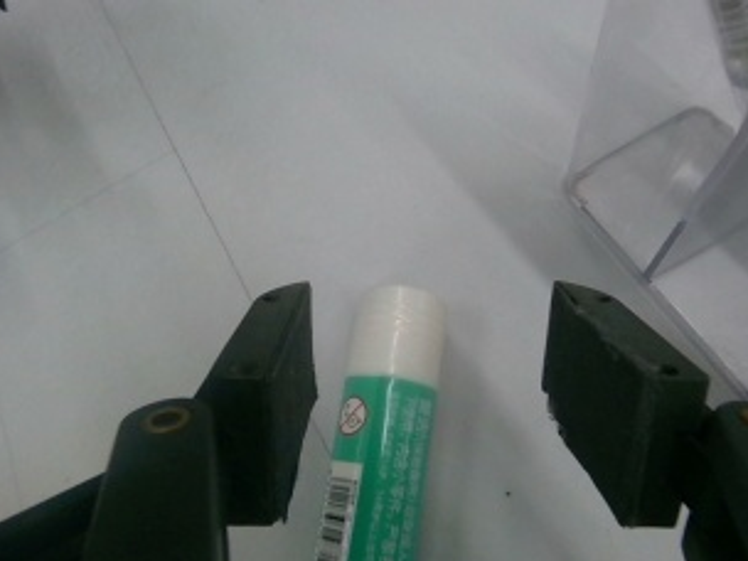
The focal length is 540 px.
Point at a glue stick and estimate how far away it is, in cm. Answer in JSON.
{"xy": [385, 424], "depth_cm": 13.1}
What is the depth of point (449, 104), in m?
0.196
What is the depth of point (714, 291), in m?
0.154
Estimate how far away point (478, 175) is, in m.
0.182
